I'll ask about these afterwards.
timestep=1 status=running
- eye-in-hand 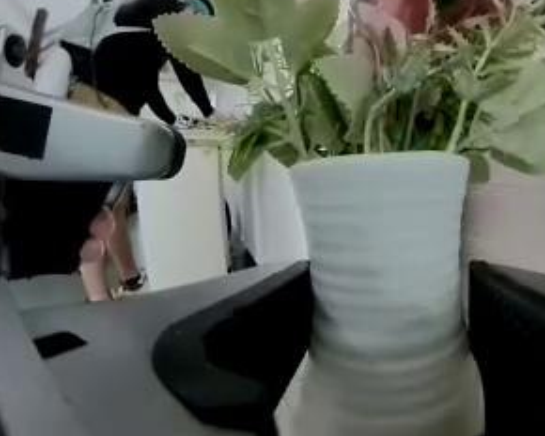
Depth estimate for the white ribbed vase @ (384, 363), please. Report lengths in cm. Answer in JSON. {"result_cm": 8.3}
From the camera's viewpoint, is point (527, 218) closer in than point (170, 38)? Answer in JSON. {"result": false}
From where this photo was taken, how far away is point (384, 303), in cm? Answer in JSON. {"result_cm": 8.0}
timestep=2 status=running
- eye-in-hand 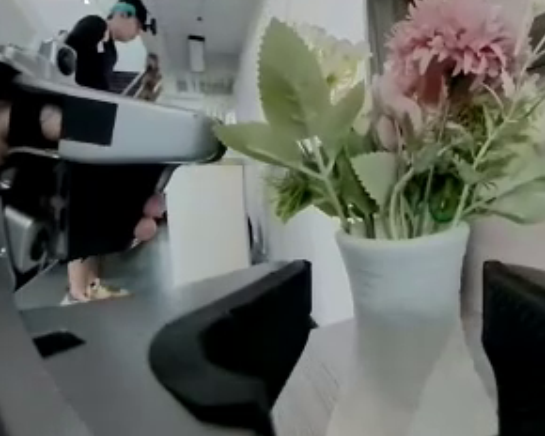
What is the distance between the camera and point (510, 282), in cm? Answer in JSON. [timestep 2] {"result_cm": 6.5}
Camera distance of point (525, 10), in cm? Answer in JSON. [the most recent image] {"result_cm": 18.4}
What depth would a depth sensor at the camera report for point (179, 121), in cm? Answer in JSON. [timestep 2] {"result_cm": 13.8}
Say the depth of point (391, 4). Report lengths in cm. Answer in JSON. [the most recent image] {"result_cm": 32.5}
